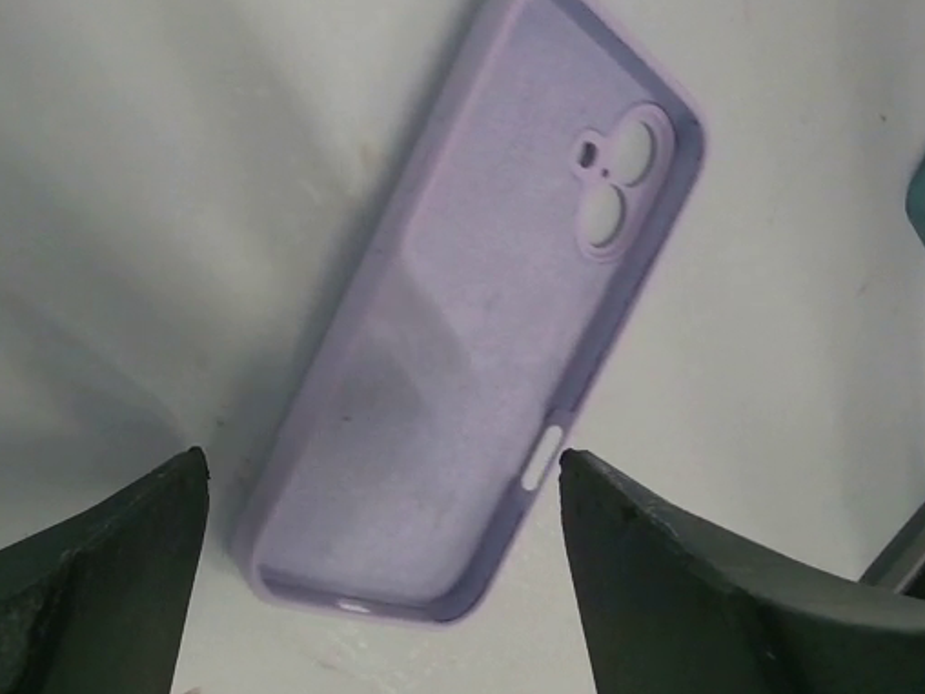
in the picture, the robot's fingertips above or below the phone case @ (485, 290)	below
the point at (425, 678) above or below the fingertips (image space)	below
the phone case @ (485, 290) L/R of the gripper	right
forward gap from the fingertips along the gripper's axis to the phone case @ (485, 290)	4.6 cm
